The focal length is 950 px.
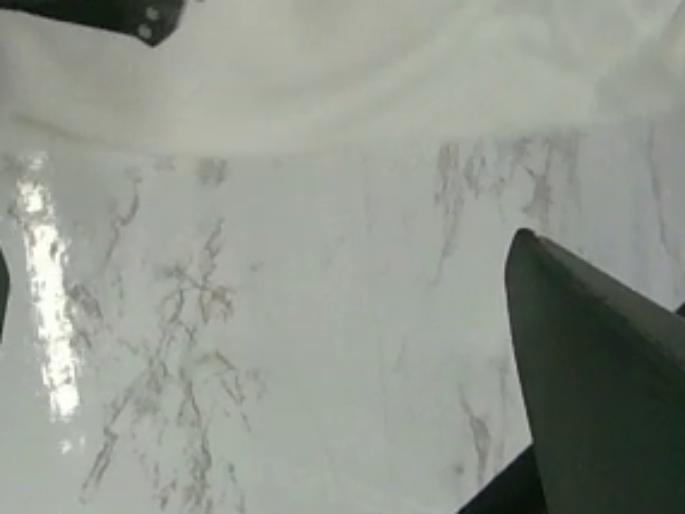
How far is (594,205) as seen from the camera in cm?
52.6

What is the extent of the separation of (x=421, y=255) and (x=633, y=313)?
267mm

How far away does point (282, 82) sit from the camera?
28.7cm

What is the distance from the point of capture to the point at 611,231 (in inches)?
21.59

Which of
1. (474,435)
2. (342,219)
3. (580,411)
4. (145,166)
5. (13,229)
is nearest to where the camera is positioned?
(580,411)

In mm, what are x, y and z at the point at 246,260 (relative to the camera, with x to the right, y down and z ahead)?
(-30, 1, 292)

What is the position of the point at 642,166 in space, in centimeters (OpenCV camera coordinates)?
(18.2, -5.6, 58.7)

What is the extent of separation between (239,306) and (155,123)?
0.067 meters

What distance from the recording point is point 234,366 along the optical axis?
0.291 metres

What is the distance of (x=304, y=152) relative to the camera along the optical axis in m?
0.312

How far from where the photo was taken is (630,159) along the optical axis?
22.45 inches

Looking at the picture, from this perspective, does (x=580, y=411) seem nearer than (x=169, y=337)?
Yes

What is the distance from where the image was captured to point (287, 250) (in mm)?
308

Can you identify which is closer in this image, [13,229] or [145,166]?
[13,229]

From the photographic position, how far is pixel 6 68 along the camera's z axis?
0.214 metres

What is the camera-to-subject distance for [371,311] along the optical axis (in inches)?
13.85

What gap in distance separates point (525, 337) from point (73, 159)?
5.38 inches

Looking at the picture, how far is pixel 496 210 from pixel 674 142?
265 mm

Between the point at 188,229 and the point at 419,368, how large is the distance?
144 millimetres

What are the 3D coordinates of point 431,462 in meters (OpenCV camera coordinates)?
(0.035, 0.081, 0.394)

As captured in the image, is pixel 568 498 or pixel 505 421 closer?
pixel 568 498

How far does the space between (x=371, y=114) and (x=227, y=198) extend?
0.074 m

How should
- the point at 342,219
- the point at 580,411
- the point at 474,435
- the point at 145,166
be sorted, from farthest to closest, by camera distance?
the point at 474,435
the point at 342,219
the point at 145,166
the point at 580,411
